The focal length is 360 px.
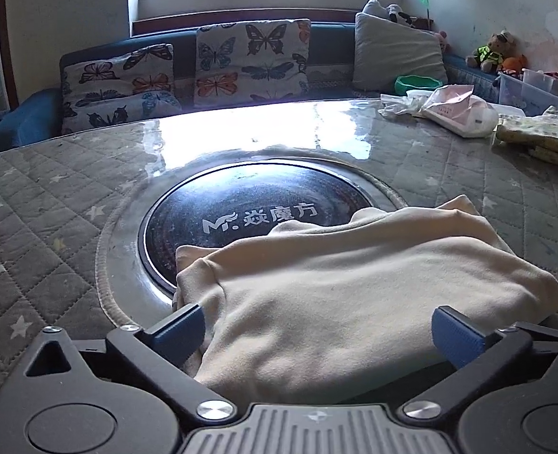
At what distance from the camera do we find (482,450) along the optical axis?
0.041m

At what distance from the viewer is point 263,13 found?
2.031m

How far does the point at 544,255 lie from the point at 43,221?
0.534 meters

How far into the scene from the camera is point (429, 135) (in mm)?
512

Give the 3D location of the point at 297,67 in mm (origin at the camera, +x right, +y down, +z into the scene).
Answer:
(83, -833, 1737)

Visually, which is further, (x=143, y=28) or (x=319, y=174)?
(x=143, y=28)

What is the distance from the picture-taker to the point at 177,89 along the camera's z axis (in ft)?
5.678

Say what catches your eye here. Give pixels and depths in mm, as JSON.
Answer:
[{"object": "quilted grey tabletop", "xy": [30, 211], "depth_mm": 361}, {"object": "glossy black disc", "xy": [259, 215], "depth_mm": 350}]

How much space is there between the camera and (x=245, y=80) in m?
1.683

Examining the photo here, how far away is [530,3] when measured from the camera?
1285 mm

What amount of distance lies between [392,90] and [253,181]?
1.684m

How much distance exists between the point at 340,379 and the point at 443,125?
0.503 m

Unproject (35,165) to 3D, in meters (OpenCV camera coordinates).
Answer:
(-0.393, -0.094, 0.466)

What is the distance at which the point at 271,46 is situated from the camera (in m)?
1.667

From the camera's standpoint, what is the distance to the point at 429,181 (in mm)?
391

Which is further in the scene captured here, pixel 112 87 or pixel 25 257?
pixel 112 87

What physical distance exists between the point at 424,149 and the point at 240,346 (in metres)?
0.404

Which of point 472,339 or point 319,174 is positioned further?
point 319,174
